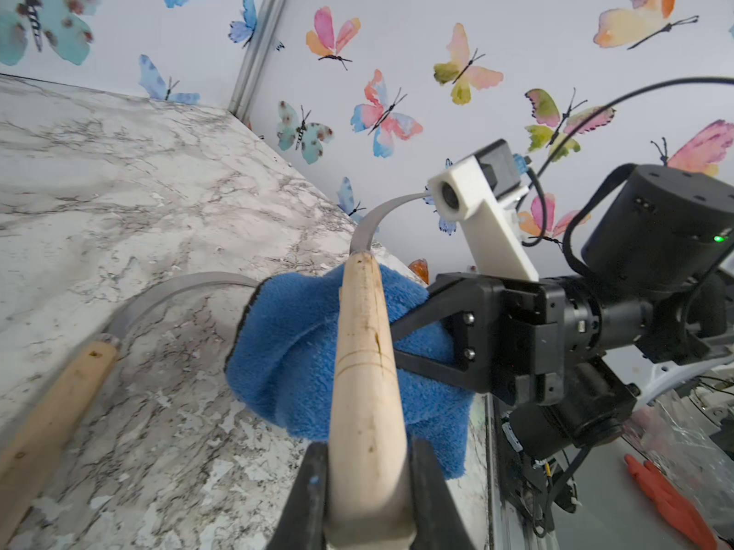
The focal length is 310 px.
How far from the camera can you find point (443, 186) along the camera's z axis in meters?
0.19

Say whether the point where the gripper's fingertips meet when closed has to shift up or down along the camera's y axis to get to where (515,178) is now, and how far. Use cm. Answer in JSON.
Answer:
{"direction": "up", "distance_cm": 10.2}

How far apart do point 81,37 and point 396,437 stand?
2.033 feet

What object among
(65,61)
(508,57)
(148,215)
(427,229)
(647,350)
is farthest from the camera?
(427,229)

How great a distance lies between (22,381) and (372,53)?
2.211 ft

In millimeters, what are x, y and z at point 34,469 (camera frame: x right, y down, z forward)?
(-161, 88, 142)

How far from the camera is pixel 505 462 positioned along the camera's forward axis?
0.38 m

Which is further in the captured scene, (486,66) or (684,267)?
(486,66)

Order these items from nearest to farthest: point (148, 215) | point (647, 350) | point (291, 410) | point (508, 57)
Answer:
point (291, 410)
point (647, 350)
point (148, 215)
point (508, 57)

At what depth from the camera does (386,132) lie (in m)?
0.65

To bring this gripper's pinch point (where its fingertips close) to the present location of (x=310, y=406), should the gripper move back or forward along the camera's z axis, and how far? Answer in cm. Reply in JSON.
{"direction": "forward", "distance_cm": 6.8}

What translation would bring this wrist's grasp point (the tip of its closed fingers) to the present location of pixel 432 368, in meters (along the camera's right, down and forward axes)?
(0.040, -0.001, 0.084)

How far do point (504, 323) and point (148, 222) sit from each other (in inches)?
13.61

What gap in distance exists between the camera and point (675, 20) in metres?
0.47

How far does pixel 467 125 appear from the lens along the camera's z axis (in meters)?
0.60

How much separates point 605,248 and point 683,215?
0.04 m

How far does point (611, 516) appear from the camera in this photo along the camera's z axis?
1.470 feet

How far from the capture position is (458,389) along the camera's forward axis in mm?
186

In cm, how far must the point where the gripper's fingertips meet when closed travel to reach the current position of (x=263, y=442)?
17.4

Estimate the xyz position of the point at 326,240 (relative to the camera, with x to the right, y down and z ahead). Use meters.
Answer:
(-0.068, -0.053, 0.519)

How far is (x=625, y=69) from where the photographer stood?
502 millimetres

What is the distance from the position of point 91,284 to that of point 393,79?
23.28 inches

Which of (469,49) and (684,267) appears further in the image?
(469,49)

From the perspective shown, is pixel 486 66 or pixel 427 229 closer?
pixel 486 66

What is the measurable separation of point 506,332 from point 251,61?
74.1 centimetres

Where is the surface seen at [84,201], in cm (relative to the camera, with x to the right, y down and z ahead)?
(-27.1, -6.5, 28.8)

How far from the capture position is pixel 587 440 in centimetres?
34.0
